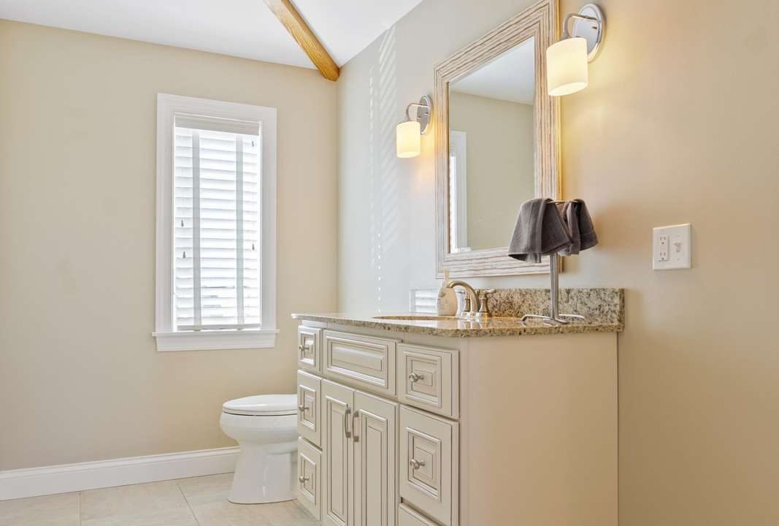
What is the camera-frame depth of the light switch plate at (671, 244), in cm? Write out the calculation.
Opposite edges: (671, 225), (671, 269)
True size parallel to the image plane: about 11.2 cm
Apparent size = 269 - 225 = 44 px
Focal length: about 650 px
Depth = focal length * true size / apparent size = 650 * 11.2 / 44 = 165.5 cm
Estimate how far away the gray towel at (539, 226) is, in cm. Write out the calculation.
Opposite edges: (537, 198), (537, 262)
True size parallel to the image plane: about 18.1 cm
Apparent size = 262 - 198 = 64 px
Depth = focal length * true size / apparent size = 650 * 18.1 / 64 = 183.8 cm
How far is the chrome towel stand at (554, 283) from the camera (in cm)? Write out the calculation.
Opposite edges: (553, 252), (553, 324)
True size parallel to the image plane: about 20.8 cm
Apparent size = 324 - 252 = 72 px
Depth = focal length * true size / apparent size = 650 * 20.8 / 72 = 187.8 cm
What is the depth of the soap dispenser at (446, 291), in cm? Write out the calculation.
Opposite edges: (446, 270), (446, 315)
True size parallel to the image plane: about 17.0 cm
Apparent size = 315 - 270 = 45 px
Depth = focal length * true size / apparent size = 650 * 17.0 / 45 = 245.6 cm
